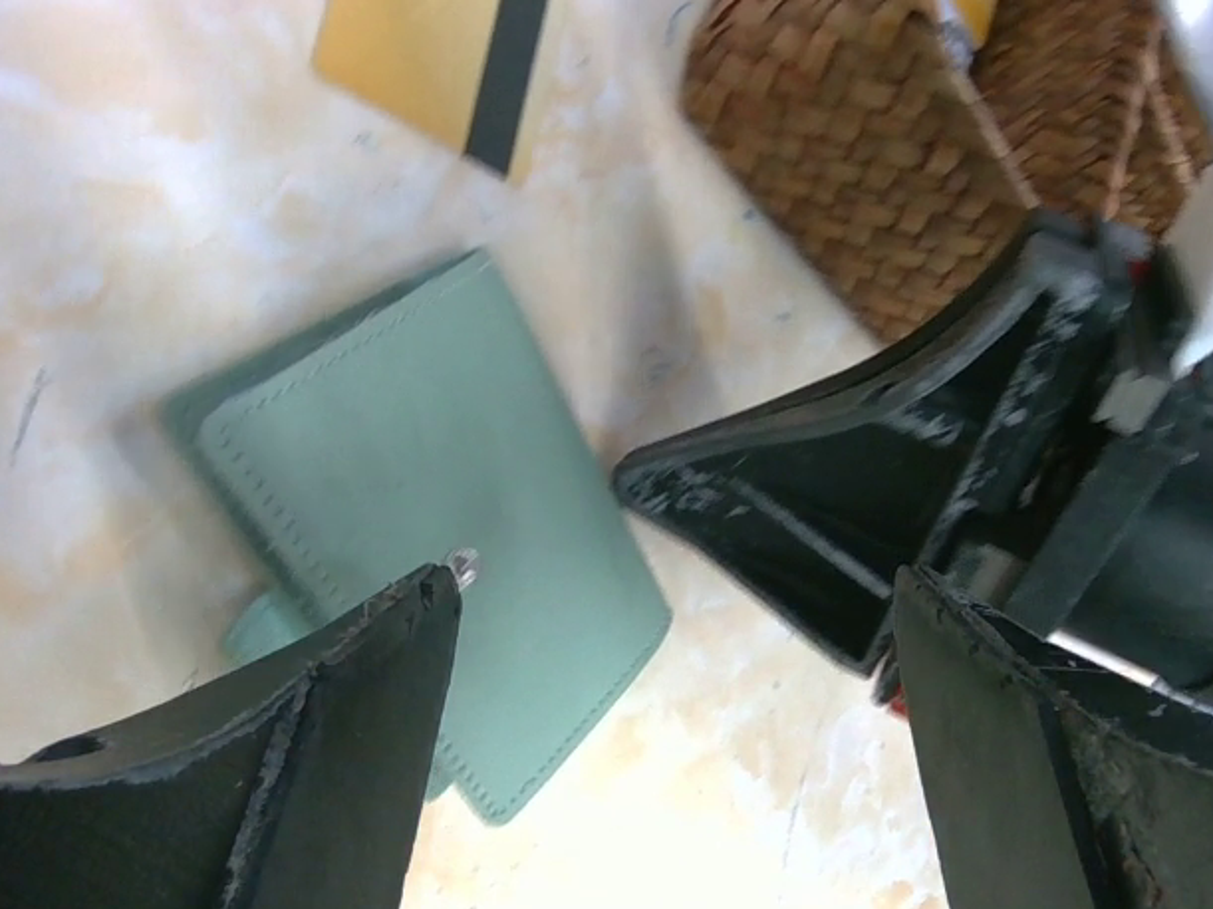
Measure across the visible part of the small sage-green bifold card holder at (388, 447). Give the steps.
Real size ≈ 8.7 cm
Edges: (239, 656), (604, 479)
Apparent size = sqrt((604 - 239)^2 + (656 - 479)^2) = 406 px
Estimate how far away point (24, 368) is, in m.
0.144
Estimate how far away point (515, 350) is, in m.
0.191
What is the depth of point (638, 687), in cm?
24.1
